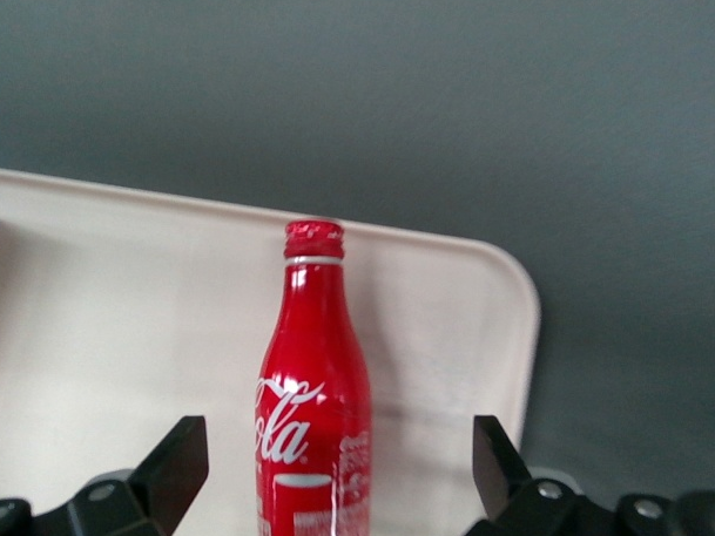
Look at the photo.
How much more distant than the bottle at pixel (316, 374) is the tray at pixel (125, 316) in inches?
Roughly 3.1 inches.

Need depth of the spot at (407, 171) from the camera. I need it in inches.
It's roughly 9.7 inches from the lens.

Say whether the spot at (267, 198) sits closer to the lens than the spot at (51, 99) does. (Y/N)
Y.

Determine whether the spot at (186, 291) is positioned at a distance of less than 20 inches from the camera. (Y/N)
Y.

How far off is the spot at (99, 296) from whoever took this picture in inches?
Estimated at 10.7 inches.

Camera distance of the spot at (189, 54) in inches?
Its depth is about 11.2 inches.

